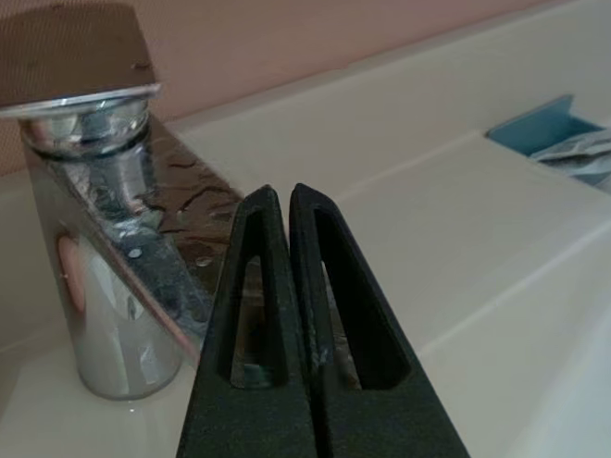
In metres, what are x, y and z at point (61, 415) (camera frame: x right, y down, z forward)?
(-0.108, 0.083, 0.254)

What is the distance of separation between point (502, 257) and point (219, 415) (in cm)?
30.6

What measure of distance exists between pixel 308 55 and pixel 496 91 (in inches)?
7.21

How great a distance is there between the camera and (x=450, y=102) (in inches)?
17.25

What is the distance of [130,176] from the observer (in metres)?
0.17

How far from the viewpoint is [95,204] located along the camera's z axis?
16.5 cm

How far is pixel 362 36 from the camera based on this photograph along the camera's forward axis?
0.37 meters

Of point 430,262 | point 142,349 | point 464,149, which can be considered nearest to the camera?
point 142,349

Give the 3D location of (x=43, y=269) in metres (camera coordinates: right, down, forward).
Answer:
(-0.122, 0.019, 0.268)

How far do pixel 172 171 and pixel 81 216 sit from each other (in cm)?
3.0

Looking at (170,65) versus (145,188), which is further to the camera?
(170,65)

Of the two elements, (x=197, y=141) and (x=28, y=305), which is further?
(x=197, y=141)

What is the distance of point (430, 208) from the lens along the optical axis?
15.38 inches

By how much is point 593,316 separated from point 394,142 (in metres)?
0.16

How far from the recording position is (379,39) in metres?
0.38

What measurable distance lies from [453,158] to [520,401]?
0.556 ft

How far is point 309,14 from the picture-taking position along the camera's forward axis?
0.33m

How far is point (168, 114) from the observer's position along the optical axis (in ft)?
1.00

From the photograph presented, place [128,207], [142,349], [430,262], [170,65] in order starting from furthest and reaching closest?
1. [430,262]
2. [170,65]
3. [142,349]
4. [128,207]

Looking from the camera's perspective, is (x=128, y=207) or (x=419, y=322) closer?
(x=128, y=207)

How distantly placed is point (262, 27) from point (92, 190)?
0.18 metres

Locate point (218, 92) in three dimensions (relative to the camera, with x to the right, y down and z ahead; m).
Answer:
(-0.047, -0.073, 0.319)

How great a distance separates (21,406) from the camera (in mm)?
256
